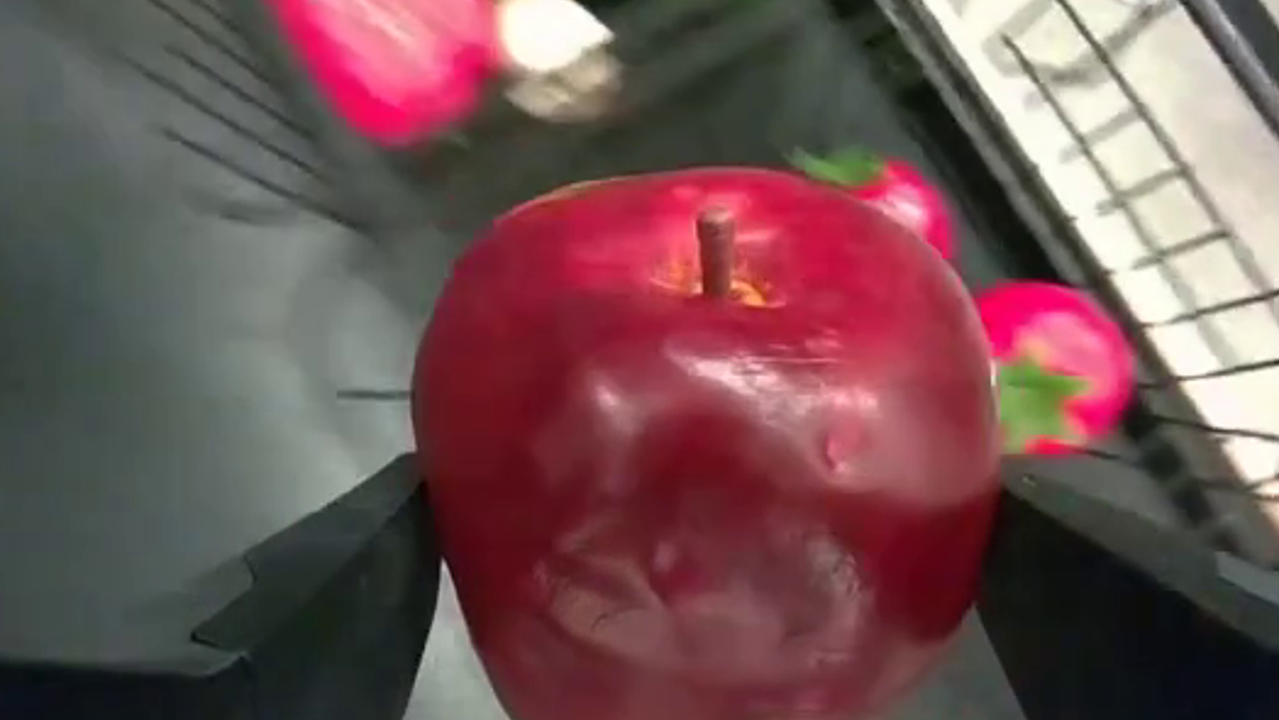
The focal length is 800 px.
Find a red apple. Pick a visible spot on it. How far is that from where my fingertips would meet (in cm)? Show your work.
Where the fingertips would meet: at (723, 502), depth ≈ 10.9 cm
Red apple: at (706, 406), depth ≈ 7.6 cm
Ahead = object depth - fingertip depth = 7.6 - 10.9 = -3.3 cm
Right of the fingertips ≈ -0.5 cm
Down from the fingertips ≈ -1.5 cm
Distance = √(ahead² + right² + down²) = √((-3.3)² + (-0.5)² + (-1.5)²) = 3.7 cm
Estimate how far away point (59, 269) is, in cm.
33.7
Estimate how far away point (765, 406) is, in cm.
7.7
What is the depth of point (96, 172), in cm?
34.4
